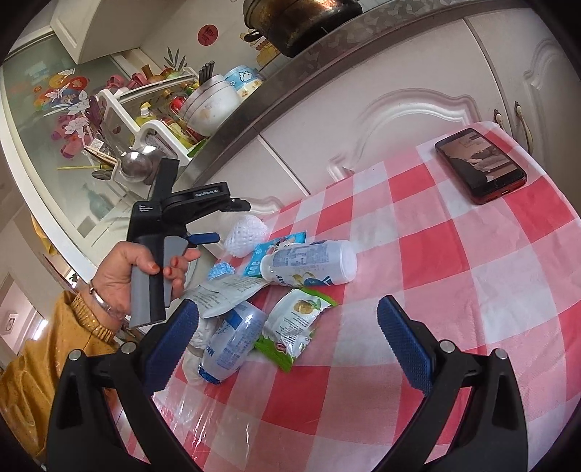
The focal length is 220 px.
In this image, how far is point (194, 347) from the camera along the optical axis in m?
0.227

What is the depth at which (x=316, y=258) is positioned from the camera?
0.188m

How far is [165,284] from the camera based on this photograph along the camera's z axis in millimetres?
213

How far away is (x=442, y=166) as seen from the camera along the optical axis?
203 millimetres

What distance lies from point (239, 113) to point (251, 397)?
0.382 meters

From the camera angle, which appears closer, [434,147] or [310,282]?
[310,282]

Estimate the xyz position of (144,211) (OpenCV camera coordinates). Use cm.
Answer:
(-15.4, -2.7, 20.4)

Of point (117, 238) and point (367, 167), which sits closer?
point (367, 167)

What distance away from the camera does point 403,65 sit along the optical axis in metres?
0.208

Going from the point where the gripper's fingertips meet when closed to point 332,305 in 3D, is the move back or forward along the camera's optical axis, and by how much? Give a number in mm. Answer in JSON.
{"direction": "forward", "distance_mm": 56}

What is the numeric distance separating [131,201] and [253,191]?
45.6 centimetres

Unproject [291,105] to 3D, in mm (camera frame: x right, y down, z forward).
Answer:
(6, -206, 306)

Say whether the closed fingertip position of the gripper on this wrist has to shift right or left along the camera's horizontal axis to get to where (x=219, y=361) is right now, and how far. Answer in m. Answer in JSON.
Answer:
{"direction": "left", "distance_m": 0.067}

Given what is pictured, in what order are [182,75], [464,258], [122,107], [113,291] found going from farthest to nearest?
1. [182,75]
2. [122,107]
3. [113,291]
4. [464,258]

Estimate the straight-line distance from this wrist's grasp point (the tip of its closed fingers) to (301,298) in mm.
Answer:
67

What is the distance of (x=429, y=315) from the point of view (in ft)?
0.398

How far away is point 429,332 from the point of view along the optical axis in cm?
7.2

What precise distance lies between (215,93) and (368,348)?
457mm

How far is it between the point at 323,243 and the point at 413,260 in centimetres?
8.1

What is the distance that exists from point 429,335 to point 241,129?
0.371m

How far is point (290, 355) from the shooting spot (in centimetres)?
16.2

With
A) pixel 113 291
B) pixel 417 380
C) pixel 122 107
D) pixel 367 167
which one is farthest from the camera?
pixel 122 107

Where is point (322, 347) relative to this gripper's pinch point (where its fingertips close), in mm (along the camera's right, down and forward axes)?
(28, 54, 36)

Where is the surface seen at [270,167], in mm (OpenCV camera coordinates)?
(-31, -130, 403)

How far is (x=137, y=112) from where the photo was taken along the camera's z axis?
458 mm

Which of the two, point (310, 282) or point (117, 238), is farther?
point (117, 238)

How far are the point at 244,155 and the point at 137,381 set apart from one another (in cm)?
40.6
